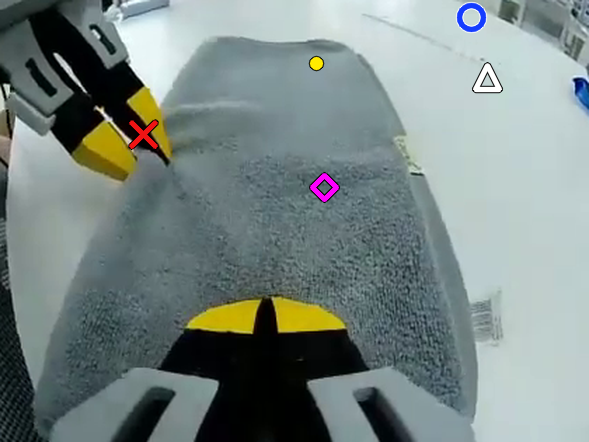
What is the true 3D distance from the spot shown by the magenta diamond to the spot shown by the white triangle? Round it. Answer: approximately 32 cm
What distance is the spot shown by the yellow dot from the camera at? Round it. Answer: approximately 27 cm
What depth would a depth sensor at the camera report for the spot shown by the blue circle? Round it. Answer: approximately 53 cm
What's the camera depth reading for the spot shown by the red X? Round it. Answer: approximately 16 cm
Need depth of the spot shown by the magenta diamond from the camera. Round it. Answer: approximately 17 cm
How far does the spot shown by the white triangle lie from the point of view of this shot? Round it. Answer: approximately 30 cm
